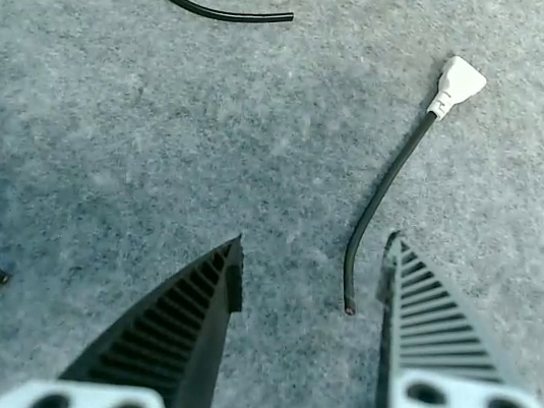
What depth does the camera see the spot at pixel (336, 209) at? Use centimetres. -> 23.7 centimeters
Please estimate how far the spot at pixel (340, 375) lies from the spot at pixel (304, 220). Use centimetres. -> 7.6 centimeters
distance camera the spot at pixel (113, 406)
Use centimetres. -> 7.4 centimeters
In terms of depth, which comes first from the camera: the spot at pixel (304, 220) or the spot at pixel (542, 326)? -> the spot at pixel (542, 326)
